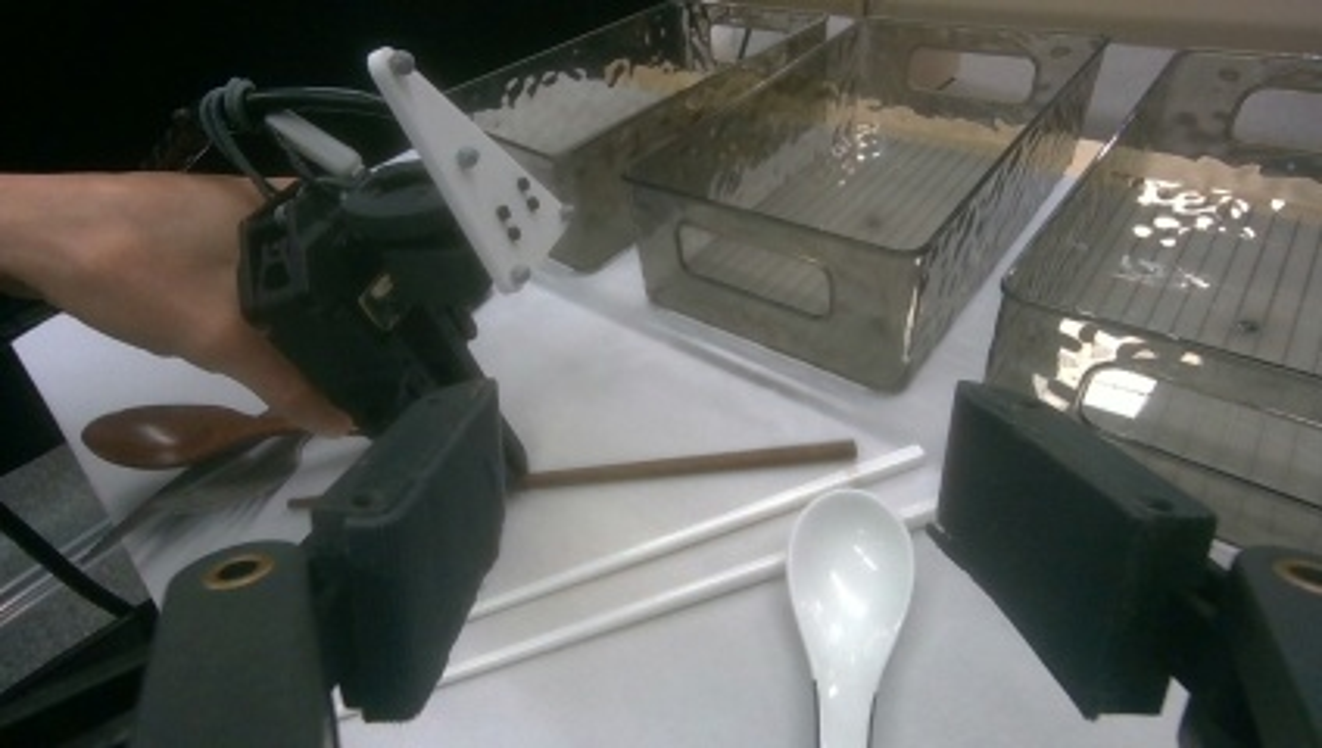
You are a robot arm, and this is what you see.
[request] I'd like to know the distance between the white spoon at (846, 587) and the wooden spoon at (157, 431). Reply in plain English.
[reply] It comes to 30.3cm.
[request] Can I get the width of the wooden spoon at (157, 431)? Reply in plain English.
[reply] 2.8cm
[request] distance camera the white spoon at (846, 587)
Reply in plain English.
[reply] 23.1cm or so.
